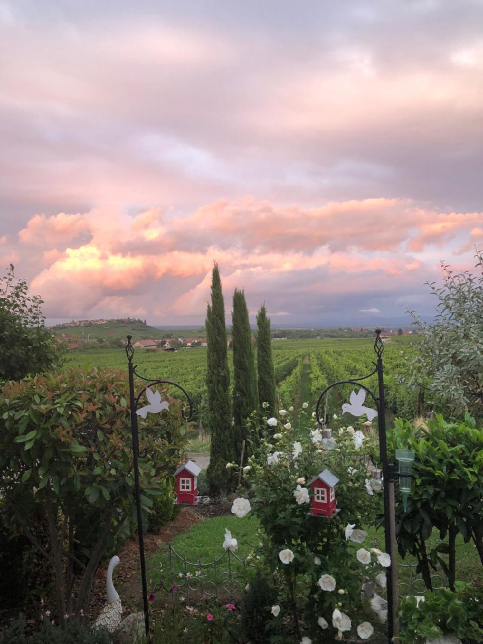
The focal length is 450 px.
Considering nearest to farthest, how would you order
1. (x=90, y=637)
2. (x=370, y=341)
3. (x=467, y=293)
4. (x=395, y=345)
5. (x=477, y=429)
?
(x=90, y=637) < (x=477, y=429) < (x=467, y=293) < (x=395, y=345) < (x=370, y=341)

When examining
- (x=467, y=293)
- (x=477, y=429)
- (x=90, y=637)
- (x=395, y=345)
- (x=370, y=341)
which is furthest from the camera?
(x=370, y=341)

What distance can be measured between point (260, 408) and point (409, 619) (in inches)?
295

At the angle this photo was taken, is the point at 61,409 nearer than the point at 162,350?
Yes

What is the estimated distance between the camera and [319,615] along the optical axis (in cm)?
326

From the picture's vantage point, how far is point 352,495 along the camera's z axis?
11.0ft

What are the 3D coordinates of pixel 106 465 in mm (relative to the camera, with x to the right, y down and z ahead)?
(-1040, 1104, 3432)

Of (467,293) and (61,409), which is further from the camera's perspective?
(467,293)

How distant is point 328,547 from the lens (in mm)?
3348

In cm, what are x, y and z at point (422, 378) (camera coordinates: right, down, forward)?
(393, 123, 969)

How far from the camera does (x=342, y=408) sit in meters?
3.44

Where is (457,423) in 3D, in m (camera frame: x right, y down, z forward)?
(1.96, 0.93, 4.06)

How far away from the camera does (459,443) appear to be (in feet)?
12.0

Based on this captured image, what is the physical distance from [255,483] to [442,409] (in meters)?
8.86

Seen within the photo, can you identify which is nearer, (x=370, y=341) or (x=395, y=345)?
(x=395, y=345)

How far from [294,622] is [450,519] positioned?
148 cm

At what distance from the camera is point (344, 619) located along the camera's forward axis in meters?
3.07

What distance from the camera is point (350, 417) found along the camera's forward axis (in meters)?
16.5

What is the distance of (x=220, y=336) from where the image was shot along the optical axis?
985cm

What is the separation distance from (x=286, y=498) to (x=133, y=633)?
5.67 ft

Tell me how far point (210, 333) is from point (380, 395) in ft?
22.1

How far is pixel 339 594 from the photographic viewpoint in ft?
10.5

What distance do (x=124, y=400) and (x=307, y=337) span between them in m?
77.3
